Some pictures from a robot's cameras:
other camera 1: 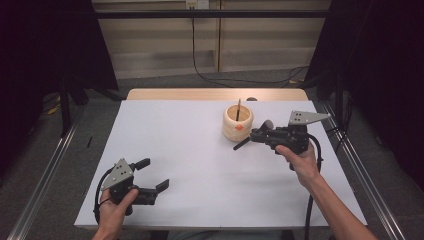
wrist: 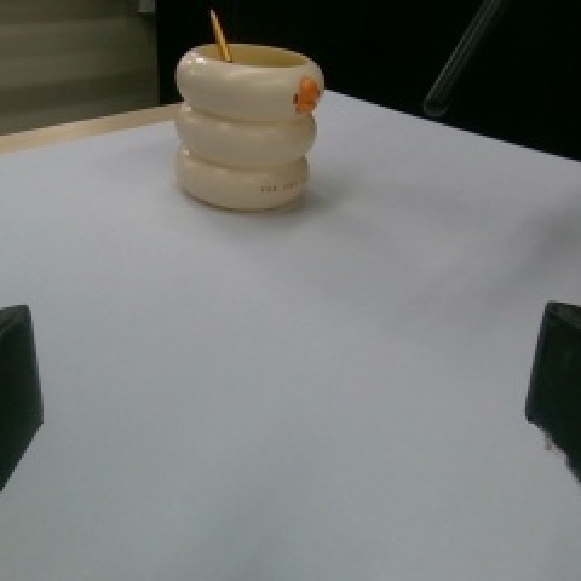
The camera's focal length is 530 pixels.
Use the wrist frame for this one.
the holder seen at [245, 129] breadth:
9.6 centimeters.
